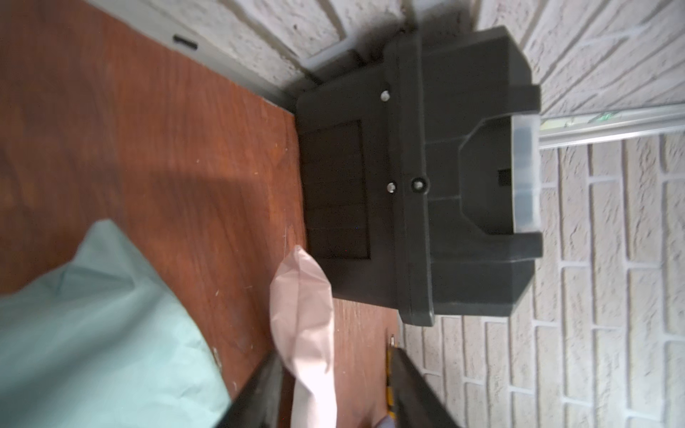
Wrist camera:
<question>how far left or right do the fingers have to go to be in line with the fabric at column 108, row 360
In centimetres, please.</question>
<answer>Left 8.1 cm</answer>
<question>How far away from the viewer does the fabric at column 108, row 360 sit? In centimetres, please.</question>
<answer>Roughly 8.5 cm</answer>
